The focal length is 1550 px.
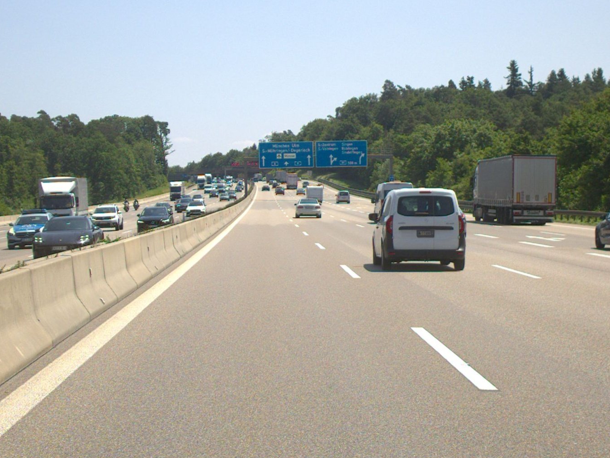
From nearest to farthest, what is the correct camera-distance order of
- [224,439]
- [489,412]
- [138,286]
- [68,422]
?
1. [224,439]
2. [68,422]
3. [489,412]
4. [138,286]

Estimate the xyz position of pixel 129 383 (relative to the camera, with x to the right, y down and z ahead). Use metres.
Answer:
(-1.46, 1.27, 12.85)

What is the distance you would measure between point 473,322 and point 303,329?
7.56ft

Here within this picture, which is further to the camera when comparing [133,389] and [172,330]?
[172,330]

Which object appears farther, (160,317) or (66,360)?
(160,317)

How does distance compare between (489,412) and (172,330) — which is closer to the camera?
(489,412)

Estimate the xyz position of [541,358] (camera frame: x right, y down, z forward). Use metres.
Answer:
(2.29, 1.25, 15.10)

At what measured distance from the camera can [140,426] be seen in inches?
410

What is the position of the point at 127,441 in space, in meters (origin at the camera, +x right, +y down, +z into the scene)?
(-1.13, 1.34, 9.83)

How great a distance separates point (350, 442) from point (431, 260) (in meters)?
23.2

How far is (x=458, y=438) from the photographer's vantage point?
10029 millimetres

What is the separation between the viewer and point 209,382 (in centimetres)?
1297

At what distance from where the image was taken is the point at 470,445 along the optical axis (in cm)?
988

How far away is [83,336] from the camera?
1704 cm

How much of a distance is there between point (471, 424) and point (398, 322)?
8503 mm

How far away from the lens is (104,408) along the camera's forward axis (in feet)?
37.2

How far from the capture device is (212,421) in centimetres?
1076

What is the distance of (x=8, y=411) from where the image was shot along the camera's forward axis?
36.5ft

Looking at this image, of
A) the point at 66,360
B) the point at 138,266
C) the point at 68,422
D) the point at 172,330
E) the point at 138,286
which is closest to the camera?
the point at 68,422

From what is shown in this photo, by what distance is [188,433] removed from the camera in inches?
400

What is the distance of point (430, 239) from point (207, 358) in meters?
17.6

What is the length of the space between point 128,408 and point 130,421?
60cm

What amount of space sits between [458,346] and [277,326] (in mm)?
2992
